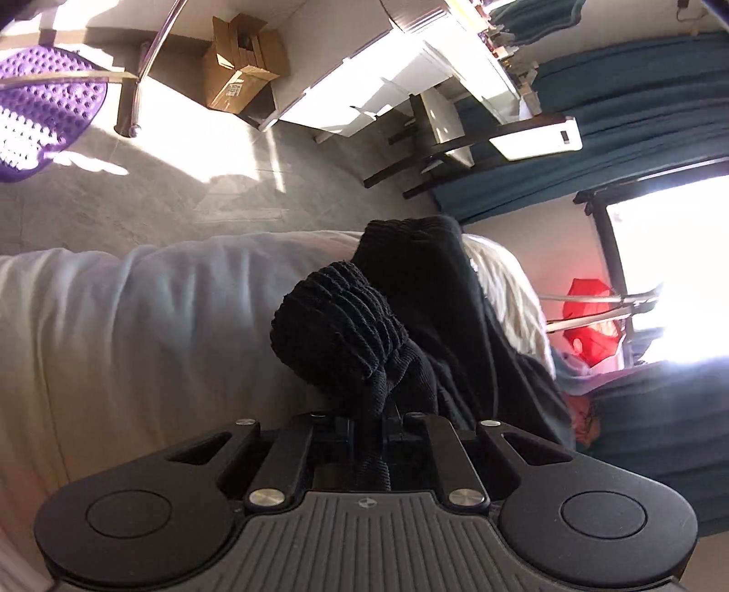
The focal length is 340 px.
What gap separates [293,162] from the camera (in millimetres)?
1130

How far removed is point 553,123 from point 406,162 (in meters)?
0.625

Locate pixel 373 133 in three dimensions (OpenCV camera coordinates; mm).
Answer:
(27, -947, 1565)

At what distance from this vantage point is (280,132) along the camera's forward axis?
3.603 ft

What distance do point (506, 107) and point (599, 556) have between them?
1.586 m

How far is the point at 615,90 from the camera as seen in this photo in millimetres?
1156

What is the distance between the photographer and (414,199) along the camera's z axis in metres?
1.720

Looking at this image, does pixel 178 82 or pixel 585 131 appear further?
pixel 585 131

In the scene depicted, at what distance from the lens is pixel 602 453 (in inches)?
62.33

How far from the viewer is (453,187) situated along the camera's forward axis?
5.994 ft

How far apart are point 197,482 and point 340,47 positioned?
1.086 metres

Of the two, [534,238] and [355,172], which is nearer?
[355,172]

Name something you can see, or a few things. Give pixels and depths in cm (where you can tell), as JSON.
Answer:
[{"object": "pale bedsheet", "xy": [136, 318]}, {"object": "white desk", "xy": [387, 82], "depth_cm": 90.8}, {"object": "black garment", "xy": [419, 318]}, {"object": "bright window", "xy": [674, 273]}, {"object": "purple mat", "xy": [36, 109]}, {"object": "cardboard box", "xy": [241, 77], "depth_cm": 77.2}]

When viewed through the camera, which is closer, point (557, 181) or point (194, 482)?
point (194, 482)

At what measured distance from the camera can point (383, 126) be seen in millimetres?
1633

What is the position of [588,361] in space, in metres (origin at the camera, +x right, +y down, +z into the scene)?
(1.043, 0.205, 1.368)

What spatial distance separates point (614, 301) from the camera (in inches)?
44.84

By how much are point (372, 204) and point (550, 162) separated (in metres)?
1.014
